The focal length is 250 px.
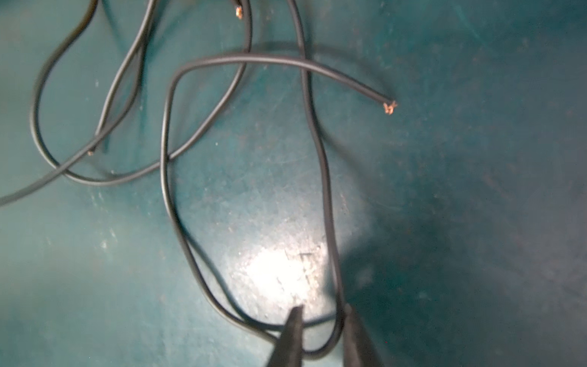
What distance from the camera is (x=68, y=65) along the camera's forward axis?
167mm

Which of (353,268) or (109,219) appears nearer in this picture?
(353,268)

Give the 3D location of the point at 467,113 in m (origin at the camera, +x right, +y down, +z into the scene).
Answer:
(0.065, -0.024, 0.086)

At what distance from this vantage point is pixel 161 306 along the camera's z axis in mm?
150

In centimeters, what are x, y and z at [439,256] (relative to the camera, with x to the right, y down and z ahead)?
(5.7, 2.7, 9.3)

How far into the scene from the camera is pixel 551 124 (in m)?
0.077

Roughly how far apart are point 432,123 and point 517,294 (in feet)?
0.216

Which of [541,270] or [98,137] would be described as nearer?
[541,270]

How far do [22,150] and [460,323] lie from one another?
26.6 cm

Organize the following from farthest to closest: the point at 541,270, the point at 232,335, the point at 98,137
the point at 98,137
the point at 232,335
the point at 541,270

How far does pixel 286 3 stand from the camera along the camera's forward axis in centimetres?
11.2

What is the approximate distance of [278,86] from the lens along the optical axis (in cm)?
11.5

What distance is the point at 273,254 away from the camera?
0.122m

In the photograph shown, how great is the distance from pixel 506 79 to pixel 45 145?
0.816 ft

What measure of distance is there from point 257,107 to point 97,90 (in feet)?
0.342

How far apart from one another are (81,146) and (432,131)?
193mm

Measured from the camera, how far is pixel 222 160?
5.08 inches

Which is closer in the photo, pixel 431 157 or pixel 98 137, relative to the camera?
pixel 431 157

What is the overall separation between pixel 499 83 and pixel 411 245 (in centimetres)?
6.4

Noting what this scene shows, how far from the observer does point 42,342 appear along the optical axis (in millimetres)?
192

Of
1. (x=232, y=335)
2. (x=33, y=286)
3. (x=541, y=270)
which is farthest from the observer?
(x=33, y=286)

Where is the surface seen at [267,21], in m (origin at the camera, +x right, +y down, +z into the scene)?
(-0.011, -0.069, 0.115)

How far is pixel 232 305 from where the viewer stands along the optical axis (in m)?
0.132
